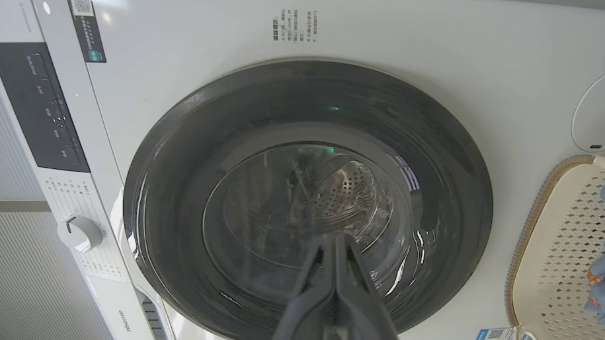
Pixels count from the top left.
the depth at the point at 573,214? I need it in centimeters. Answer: 41.1 cm
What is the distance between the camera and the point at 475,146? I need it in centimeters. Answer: 35.5 cm
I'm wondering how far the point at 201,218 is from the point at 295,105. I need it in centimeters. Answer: 20.9 cm
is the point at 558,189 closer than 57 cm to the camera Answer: Yes
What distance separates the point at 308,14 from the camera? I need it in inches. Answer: 13.1 in
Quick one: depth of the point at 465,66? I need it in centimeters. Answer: 34.9 cm
